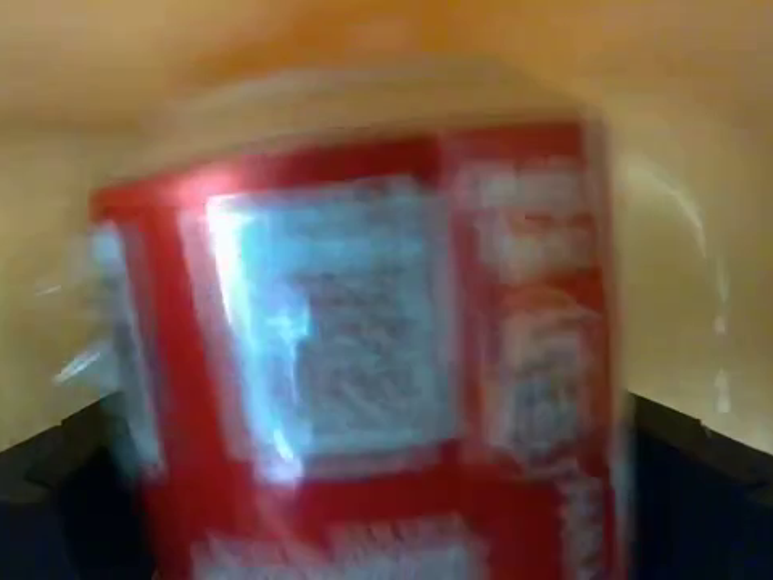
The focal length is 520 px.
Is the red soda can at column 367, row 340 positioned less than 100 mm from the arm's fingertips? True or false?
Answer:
True
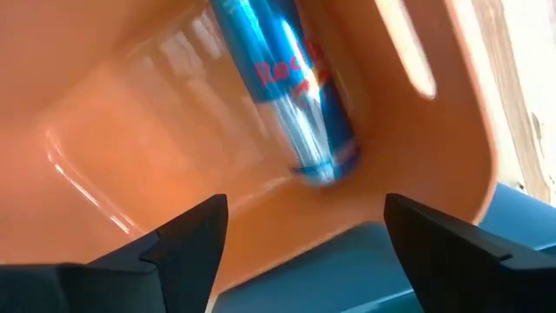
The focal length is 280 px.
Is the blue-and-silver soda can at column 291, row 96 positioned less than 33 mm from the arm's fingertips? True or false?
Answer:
False
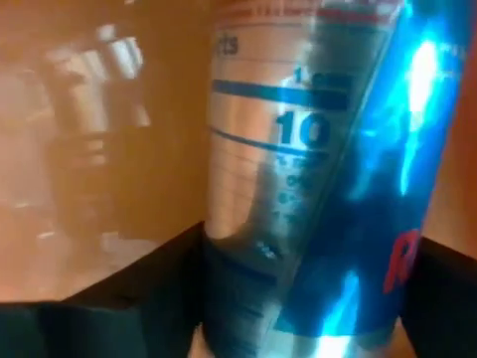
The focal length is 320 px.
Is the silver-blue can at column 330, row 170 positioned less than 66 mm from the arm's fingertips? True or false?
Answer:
True
